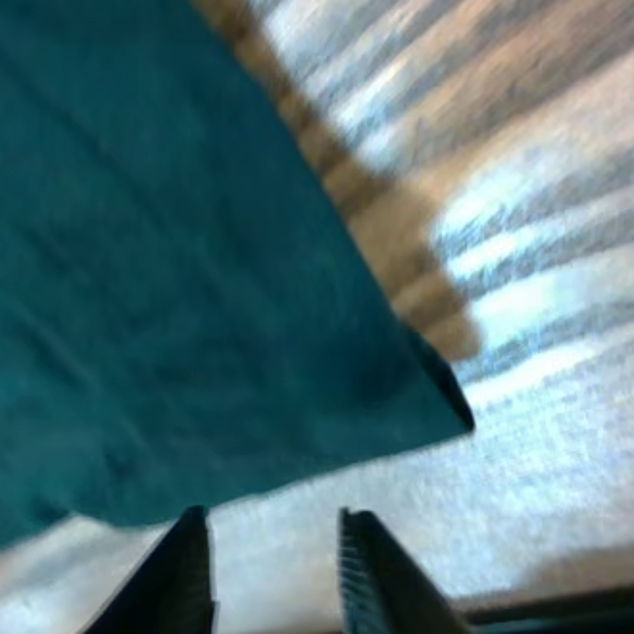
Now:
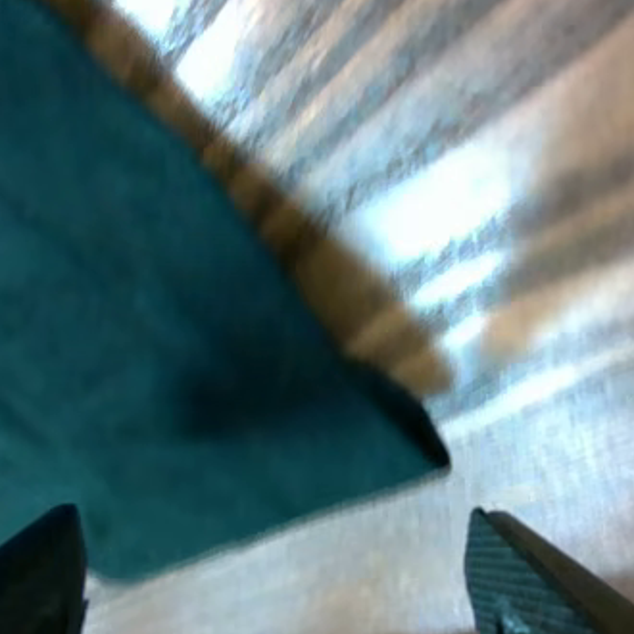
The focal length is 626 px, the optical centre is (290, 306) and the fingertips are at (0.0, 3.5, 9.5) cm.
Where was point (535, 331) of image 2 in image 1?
[567, 301]
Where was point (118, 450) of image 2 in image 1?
[153, 396]
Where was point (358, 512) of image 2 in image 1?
[369, 472]
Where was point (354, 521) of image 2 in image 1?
[364, 482]
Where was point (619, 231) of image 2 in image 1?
out of view
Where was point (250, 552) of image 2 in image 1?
[256, 510]
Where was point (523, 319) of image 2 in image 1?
[557, 289]
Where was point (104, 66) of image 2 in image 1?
[200, 11]
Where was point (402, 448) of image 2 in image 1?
[438, 408]
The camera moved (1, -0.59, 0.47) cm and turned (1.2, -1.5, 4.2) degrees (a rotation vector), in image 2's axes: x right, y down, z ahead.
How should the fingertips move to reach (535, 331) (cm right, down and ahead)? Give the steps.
In image 1: (567, 301)
Lens distortion: small
With the camera's turn undone = (567, 301) rotated by (-1.2, 1.5, -4.2) degrees = (586, 293)
Shift in x = 586 - 535 = 51 px
Pixels from centre = 586 - 290 = 296 px
Depth = (focal length * move right - pixels from centre * move ahead) / shift = (626 * 1 - 296 * 0.47) / 51 = (626 - 139.12) / 51 = 486.88 / 51 = 9.5 cm
Right of the camera = (x - centre x) * depth / focal length = (535 - 290) * 9.5 / 626 = 3.7 cm
Down from the camera = (y - centre y) * depth / focal length = (331 - 306) * 9.5 / 626 = 0.4 cm
Offset = (right, down, depth) - fingertips = (3.7, 0.4, 9.5) - (0.0, 3.5, 9.5) = (3.7, -3.1, 0.0) cm
Between the fingers? no
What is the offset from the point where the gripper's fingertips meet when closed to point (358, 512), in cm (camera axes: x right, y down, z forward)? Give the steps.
In image 1: (369, 472)
Lens distortion: small
With the camera's turn undone = (369, 472) rotated by (-1.2, 1.5, -4.2) degrees = (399, 480)
Shift in x = 399 - 358 = 41 px
Pixels from centre = 399 - 290 = 109 px
Depth = (focal length * move right - pixels from centre * move ahead) / shift = (626 * 1 - 109 * 0.47) / 41 = (626 - 51.23) / 41 = 574.77 / 41 = 14.0 cm
Right of the camera = (x - centre x) * depth / focal length = (358 - 290) * 14.0 / 626 = 1.5 cm
Down from the camera = (y - centre y) * depth / focal length = (512 - 306) * 14.0 / 626 = 4.6 cm
Offset = (right, down, depth) - fingertips = (1.5, 4.6, 14.0) - (0.0, 3.5, 9.5) = (1.5, 1.1, 4.5) cm
Between the fingers? no
